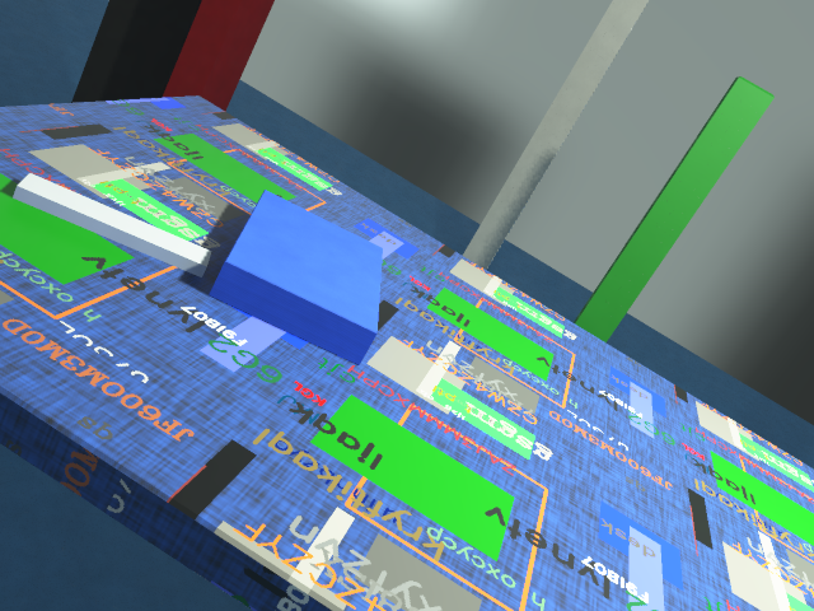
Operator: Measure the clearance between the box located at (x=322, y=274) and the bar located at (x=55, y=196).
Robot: 1 centimetre
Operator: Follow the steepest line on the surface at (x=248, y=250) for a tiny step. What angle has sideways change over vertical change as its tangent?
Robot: 90 deg
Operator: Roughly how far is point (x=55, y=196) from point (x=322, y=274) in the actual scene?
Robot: 20 centimetres
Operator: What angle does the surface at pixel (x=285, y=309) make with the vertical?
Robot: 0 deg
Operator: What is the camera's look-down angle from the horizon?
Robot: 20 deg
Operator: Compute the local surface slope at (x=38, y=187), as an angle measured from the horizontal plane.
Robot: 1 deg
